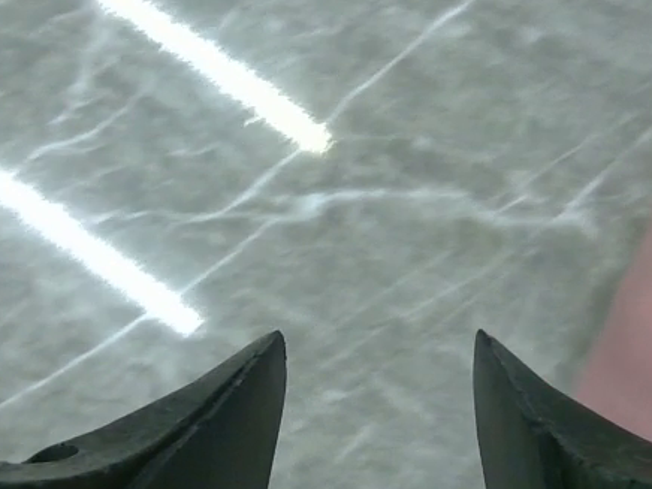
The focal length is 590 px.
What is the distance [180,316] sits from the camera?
332mm

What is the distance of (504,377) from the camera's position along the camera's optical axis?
0.106 meters

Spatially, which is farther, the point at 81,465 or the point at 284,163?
the point at 284,163

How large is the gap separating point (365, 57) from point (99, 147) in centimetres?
15.1

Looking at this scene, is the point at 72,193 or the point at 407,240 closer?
the point at 407,240

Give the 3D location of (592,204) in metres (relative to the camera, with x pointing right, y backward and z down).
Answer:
(0.139, -0.294, -0.021)

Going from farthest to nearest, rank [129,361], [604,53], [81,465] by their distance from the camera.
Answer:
[129,361] → [604,53] → [81,465]

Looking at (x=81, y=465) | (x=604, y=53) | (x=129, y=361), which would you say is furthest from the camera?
(x=129, y=361)

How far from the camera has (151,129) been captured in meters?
0.331

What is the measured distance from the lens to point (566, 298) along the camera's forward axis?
0.975 feet

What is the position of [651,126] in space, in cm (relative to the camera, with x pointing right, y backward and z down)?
(16.8, -28.8, -6.2)

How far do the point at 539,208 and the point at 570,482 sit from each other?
25.8 cm

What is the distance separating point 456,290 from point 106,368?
0.198 m

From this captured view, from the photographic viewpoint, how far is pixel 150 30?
330mm

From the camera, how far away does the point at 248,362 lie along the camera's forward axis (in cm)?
12.2

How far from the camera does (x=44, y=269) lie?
0.344 metres

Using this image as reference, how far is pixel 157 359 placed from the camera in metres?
0.334

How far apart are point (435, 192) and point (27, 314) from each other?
236mm

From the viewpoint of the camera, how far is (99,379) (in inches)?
13.39

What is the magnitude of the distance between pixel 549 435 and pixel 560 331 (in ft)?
0.785

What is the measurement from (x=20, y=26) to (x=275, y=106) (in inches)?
5.74

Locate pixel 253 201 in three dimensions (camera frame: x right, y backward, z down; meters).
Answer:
(-0.038, -0.323, -0.023)

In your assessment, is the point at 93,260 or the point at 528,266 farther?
the point at 93,260
